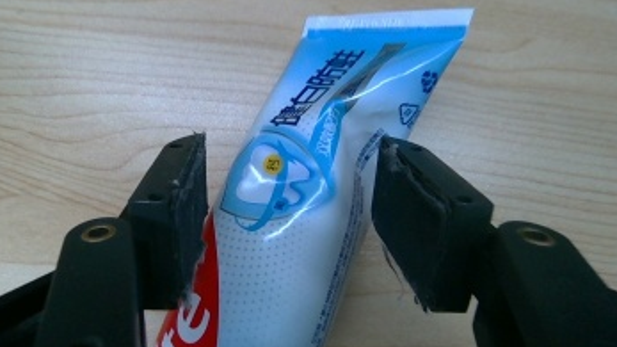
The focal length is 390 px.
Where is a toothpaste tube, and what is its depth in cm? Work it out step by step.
Pixel: (287, 219)
Opposite edges: (241, 155), (369, 213)
Size in the image = √((369 - 241)² + (213 - 155)²) = 141 px
Actual size ≈ 3.8 cm
Distance from the camera = focal length · actual size / size in the image = 390 · 3.8 / 141 = 10.5 cm
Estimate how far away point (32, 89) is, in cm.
14.5
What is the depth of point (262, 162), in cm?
10.7
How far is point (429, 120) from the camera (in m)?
0.138
